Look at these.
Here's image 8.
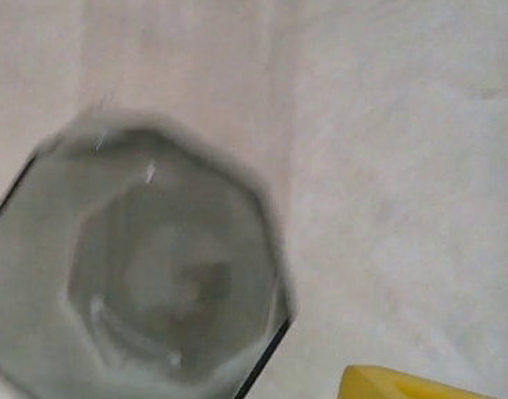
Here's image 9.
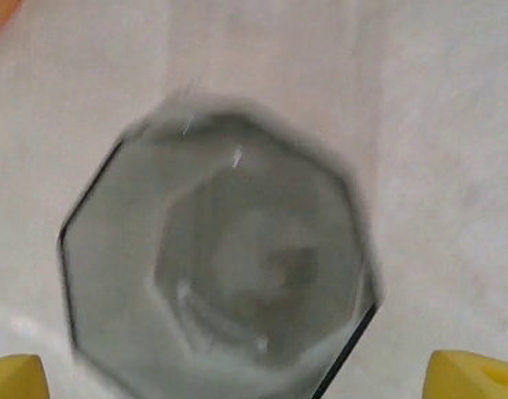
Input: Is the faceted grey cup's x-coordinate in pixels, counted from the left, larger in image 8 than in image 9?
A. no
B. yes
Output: A
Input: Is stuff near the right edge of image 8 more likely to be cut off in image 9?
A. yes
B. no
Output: A
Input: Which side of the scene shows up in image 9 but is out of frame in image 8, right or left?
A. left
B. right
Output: A
